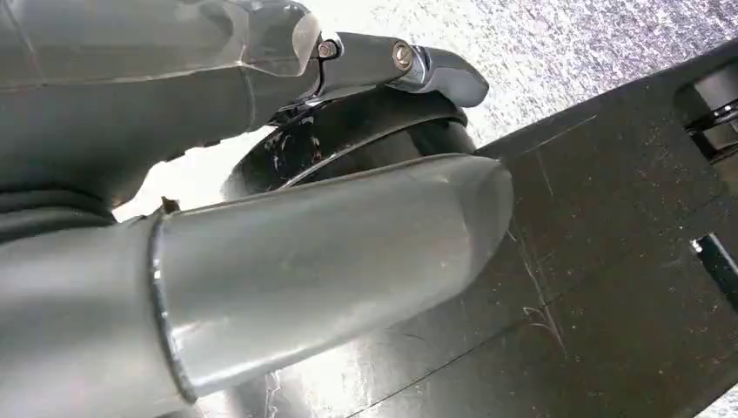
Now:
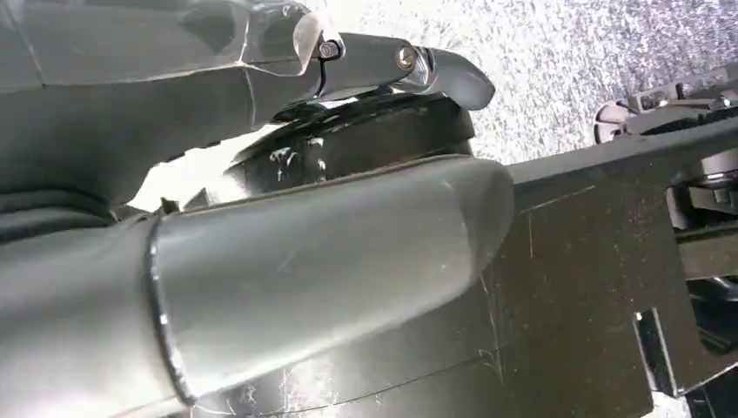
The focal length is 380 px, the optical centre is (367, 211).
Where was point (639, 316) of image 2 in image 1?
[697, 246]
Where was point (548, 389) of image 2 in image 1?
[620, 347]
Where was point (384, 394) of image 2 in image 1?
[426, 380]
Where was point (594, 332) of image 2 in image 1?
[651, 269]
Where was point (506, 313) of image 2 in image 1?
[543, 261]
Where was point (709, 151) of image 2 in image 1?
[703, 71]
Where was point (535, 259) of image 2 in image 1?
[557, 197]
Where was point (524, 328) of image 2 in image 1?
[568, 276]
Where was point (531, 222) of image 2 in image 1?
[541, 160]
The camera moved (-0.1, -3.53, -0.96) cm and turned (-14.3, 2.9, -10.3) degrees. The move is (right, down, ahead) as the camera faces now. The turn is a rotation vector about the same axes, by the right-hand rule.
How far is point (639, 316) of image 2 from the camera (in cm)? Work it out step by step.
In image 1: (697, 246)
Lens distortion: small
Without the rotation = (697, 246) rotated by (14.3, -2.9, 10.3) degrees = (659, 206)
Disparity in y = 206 - 316 = -110 px
Pixels from centre = 206 - 211 = -5 px
Depth = (focal length * move down - pixels from centre * move ahead) / disparity = (380 * (-3.53) - (-5) * (-0.96)) / (-110) = (-1341.4 - 4.8) / (-110) = -1346.2 / (-110) = 12.2 cm
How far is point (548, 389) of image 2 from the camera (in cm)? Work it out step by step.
In image 1: (620, 347)
Lens distortion: small
Without the rotation = (620, 347) rotated by (14.3, -2.9, 10.3) degrees = (560, 282)
Disparity in y = 282 - 389 = -107 px
Pixels from centre = 282 - 211 = 71 px
Depth = (focal length * move down - pixels from centre * move ahead) / disparity = (380 * (-3.53) - 71 * (-0.96)) / (-107) = (-1341.4 - (-68.16)) / (-107) = -1273.24 / (-107) = 11.9 cm
